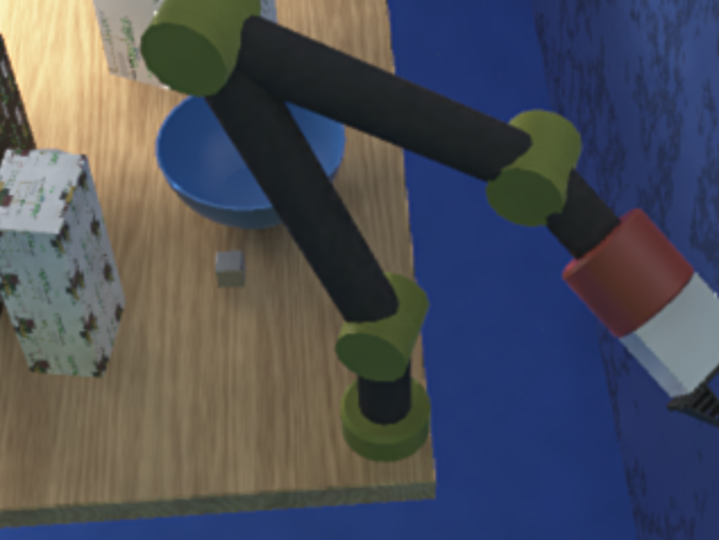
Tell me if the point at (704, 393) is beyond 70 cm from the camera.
yes
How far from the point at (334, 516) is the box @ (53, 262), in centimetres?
The distance is about 86.8 cm.
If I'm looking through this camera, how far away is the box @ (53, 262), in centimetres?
Maybe 107.5 cm.
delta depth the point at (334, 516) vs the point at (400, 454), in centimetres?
The point at (334, 516) is farther by 73.8 cm.
